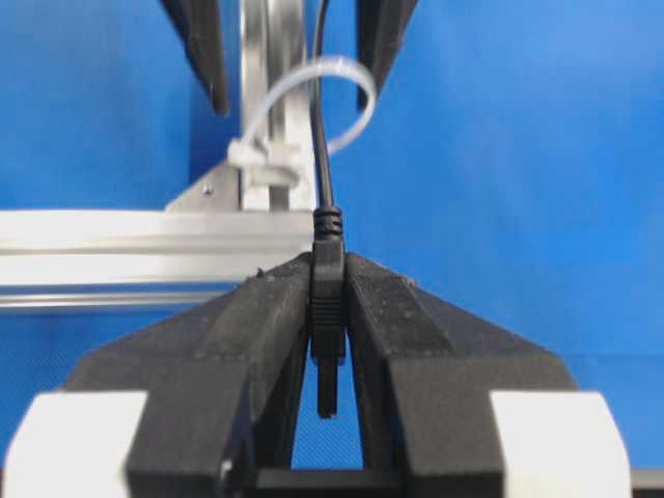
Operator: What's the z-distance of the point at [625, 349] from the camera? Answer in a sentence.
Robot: The image puts the point at [625, 349] at a depth of 28.3 cm.
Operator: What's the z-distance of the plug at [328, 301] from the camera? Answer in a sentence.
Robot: The image puts the plug at [328, 301] at a depth of 14.4 cm.
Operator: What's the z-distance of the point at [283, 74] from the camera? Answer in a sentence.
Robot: The image puts the point at [283, 74] at a depth of 29.5 cm.
